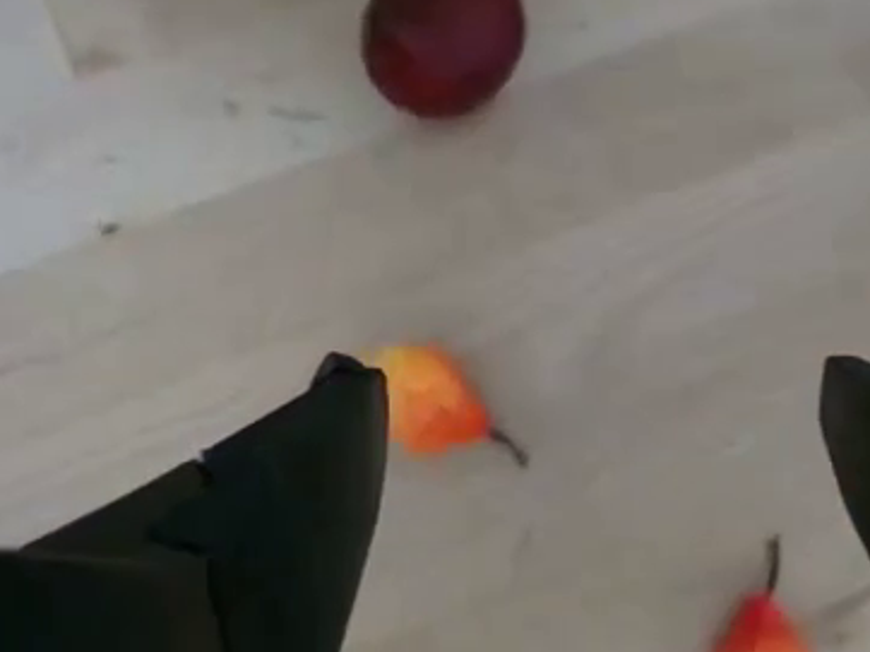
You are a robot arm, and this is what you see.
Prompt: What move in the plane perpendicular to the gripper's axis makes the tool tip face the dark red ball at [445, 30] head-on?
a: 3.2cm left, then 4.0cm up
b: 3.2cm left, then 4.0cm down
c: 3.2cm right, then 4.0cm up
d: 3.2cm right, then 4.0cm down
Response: a: 3.2cm left, then 4.0cm up

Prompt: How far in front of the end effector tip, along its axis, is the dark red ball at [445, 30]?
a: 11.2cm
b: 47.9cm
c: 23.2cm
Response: a: 11.2cm

